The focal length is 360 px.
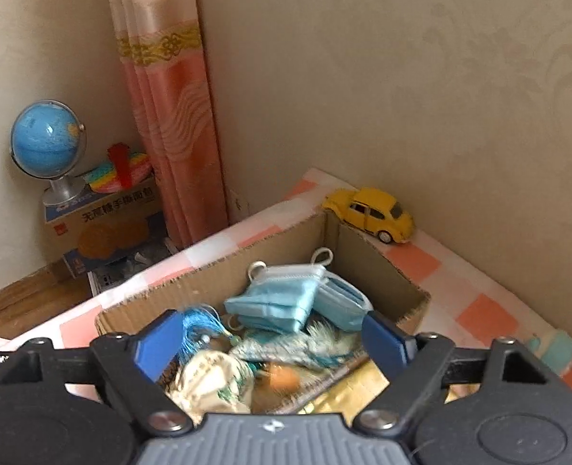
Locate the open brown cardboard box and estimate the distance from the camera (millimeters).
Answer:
(377, 267), 298 millimeters

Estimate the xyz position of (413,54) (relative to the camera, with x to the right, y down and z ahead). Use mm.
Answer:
(135, -187, 323)

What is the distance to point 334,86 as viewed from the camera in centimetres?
44.1

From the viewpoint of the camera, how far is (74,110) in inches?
34.87

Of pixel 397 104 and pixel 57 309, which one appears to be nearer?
pixel 397 104

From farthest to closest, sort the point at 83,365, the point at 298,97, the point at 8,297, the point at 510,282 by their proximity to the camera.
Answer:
the point at 8,297 > the point at 298,97 > the point at 510,282 > the point at 83,365

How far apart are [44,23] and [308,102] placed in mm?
829

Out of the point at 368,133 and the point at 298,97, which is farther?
the point at 298,97

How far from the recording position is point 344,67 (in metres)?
0.411

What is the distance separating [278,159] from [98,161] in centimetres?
69.7

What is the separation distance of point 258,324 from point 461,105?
282 millimetres

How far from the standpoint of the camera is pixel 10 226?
0.898m

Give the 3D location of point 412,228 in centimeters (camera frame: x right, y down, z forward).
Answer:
(14.8, -0.4, 40.0)

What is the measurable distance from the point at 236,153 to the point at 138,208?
35.0cm

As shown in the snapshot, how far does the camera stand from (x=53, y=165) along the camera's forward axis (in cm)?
76.0

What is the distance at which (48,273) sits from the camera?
1045 mm

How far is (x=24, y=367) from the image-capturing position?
2.85 inches

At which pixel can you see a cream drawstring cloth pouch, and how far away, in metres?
(210, 382), 0.234 metres

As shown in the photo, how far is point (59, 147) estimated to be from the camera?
2.449ft
